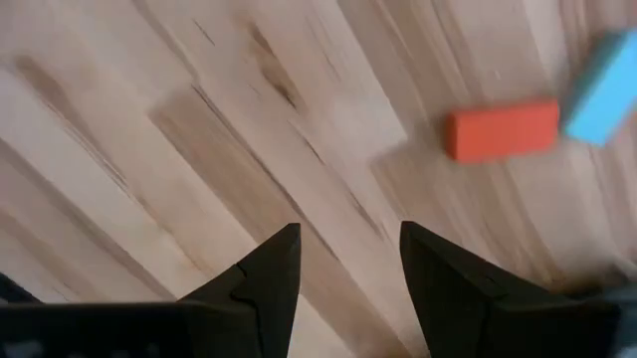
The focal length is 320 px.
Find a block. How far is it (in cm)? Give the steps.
Position in the image: (494, 133)
Opposite edges: (446, 139), (558, 125)
Span in the image = sqrt((558 - 446)**2 + (139 - 125)**2) = 113 px
True span ~ 6.5 cm
Distance from the camera = focal length * true span / span in the image = 320 * 6.5 / 113 = 18.4 cm
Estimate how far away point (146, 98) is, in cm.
19.5
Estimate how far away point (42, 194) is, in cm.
22.0
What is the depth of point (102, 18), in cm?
17.7
